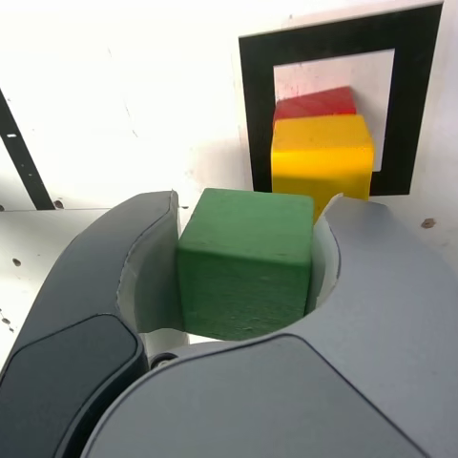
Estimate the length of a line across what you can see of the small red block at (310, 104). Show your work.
Actual span: about 3.9 cm
Edges: (276, 108), (352, 100)
Apparent span = sqrt((352 - 276)^2 + (108 - 100)^2) = 76 px
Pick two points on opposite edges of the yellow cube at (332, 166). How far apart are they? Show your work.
Actual span: about 4.0 cm
Edges: (271, 170), (372, 164)
Apparent span = sqrt((372 - 271)^2 + (170 - 164)^2) = 101 px
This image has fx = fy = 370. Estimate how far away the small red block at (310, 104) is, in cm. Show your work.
Distance from the camera = focal length * actual span / apparent span = 370 * 3.9 / 76 = 19.0 cm
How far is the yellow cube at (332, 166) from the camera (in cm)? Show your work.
Distance from the camera = focal length * actual span / apparent span = 370 * 4.0 / 101 = 14.7 cm
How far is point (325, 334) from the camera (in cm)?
6.1
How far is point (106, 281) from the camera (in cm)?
8.2
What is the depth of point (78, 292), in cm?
8.0
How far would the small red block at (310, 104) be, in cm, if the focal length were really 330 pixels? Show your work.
Distance from the camera = focal length * actual span / apparent span = 330 * 3.9 / 76 = 16.9 cm
